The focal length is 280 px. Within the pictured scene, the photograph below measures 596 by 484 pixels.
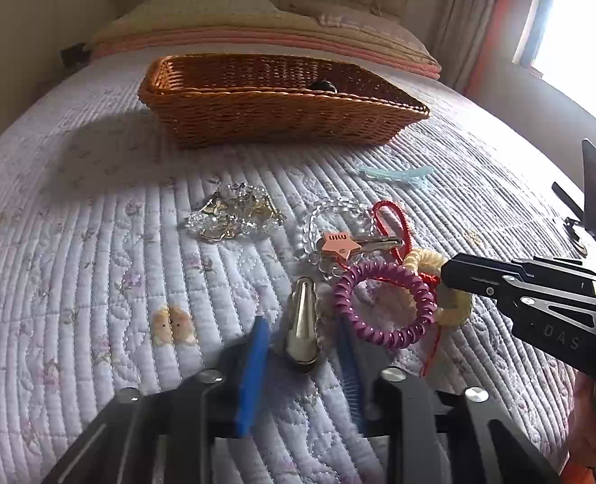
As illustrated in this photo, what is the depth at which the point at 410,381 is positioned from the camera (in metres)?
0.065

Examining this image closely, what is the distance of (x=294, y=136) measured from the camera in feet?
0.828

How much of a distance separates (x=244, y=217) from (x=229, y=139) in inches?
3.82

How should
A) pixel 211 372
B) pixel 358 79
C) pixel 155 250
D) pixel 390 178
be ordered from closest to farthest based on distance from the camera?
pixel 211 372, pixel 155 250, pixel 390 178, pixel 358 79

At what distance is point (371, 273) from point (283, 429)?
0.302 feet

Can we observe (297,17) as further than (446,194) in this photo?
Yes

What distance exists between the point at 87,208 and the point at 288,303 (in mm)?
160

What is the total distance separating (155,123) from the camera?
0.260m

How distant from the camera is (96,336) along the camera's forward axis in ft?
0.339

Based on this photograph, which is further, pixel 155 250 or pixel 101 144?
pixel 101 144

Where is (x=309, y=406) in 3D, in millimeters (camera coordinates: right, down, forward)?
(4, 70, 104)

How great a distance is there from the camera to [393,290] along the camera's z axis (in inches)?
6.18

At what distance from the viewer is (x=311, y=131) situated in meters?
0.252

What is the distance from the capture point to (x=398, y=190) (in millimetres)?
236

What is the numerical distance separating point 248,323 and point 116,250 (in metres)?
0.092

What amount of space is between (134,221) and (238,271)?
0.081 meters

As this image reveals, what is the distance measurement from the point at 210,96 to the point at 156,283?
131 mm

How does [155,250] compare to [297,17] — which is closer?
[155,250]

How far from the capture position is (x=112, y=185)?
0.180 metres

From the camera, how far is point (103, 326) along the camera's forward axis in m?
0.108

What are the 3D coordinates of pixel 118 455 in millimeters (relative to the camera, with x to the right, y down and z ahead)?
(-40, 46, 38)

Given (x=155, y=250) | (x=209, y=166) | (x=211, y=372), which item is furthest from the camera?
(x=209, y=166)

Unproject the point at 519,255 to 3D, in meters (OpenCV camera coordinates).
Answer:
(0.218, 0.011, 0.211)
